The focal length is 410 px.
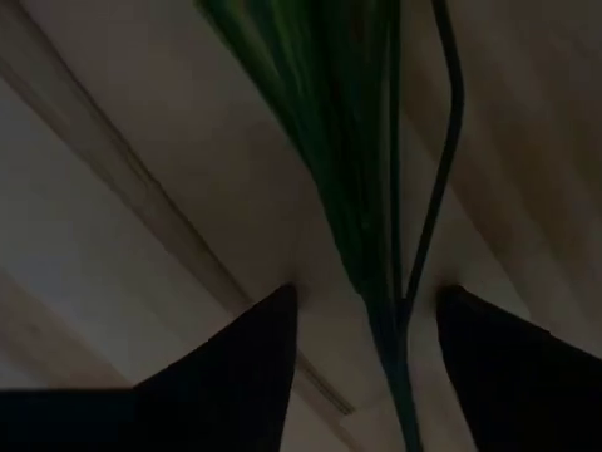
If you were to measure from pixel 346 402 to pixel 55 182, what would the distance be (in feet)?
0.34

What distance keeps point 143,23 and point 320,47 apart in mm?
39

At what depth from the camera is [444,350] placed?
0.10m

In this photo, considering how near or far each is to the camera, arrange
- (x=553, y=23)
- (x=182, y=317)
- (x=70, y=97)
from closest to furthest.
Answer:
1. (x=553, y=23)
2. (x=70, y=97)
3. (x=182, y=317)

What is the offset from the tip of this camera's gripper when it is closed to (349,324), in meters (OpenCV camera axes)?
(-0.005, 0.008, 0.006)

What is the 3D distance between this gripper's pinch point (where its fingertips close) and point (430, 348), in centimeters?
2.5

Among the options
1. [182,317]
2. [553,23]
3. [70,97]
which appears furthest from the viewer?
[182,317]

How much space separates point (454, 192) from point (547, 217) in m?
0.02

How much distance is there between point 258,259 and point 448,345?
52 millimetres

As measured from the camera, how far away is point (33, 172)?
0.359ft

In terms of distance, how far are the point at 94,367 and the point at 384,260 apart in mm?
100

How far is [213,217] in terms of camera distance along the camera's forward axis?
0.11m

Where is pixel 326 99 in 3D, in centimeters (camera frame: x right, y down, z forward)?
(0.6, -2.7, 8.8)

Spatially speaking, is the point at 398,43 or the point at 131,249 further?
the point at 131,249

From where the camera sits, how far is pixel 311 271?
0.11 m

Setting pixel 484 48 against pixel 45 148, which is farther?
pixel 45 148

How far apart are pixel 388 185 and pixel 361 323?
0.135 ft

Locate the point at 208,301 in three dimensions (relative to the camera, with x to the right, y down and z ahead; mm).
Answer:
(-26, 22, 118)

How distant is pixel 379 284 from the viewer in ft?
0.34

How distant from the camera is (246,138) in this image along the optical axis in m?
0.10

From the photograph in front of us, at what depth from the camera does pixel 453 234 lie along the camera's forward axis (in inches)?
3.91

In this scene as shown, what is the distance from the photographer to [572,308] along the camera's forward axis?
10.3 centimetres

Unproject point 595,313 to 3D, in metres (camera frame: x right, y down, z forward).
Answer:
(0.079, 0.023, 0.102)

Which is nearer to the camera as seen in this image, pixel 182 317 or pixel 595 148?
pixel 595 148

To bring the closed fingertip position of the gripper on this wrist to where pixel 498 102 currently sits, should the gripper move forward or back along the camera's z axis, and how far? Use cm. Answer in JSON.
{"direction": "back", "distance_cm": 2.2}

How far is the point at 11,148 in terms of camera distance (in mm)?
107

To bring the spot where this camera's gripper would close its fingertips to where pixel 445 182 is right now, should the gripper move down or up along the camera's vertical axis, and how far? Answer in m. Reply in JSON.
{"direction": "up", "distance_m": 0.030}
